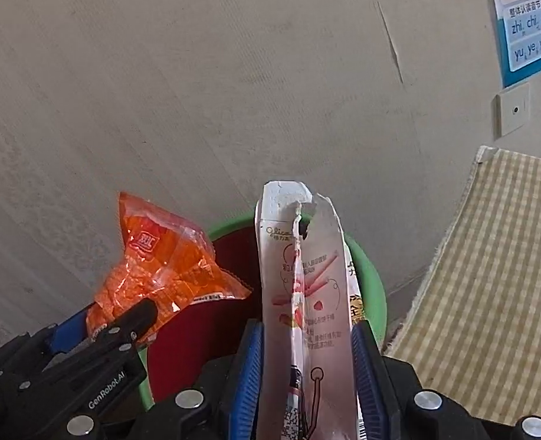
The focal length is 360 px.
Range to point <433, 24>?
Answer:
39.6cm.
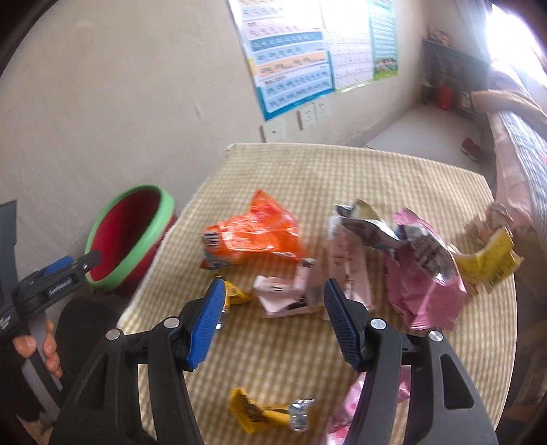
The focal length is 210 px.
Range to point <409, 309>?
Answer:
14.6cm.
